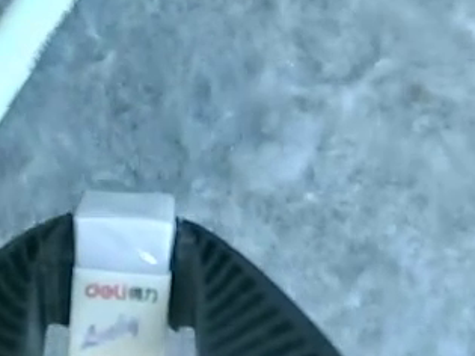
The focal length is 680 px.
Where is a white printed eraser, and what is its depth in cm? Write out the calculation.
Position in the image: (125, 296)
Opposite edges: (69, 328), (164, 334)
Size in pixels = sqrt((164 - 69)^2 + (334 - 328)^2) = 95 px
Physical size: about 1.6 cm
Depth = focal length * physical size / size in pixels = 680 * 1.6 / 95 = 11.5 cm
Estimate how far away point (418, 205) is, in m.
0.167
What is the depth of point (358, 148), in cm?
16.6
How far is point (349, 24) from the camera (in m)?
0.167
